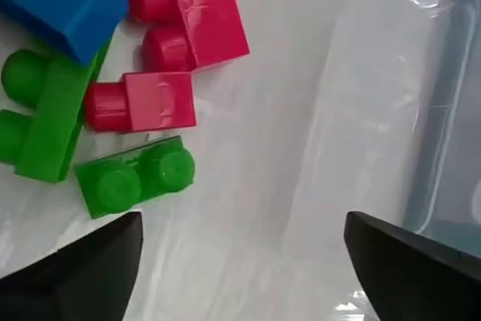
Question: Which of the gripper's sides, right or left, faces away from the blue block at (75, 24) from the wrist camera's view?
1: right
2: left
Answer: 1

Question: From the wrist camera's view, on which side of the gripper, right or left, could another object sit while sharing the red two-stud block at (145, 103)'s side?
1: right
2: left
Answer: 2

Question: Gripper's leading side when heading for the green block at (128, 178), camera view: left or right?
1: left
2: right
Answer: 1

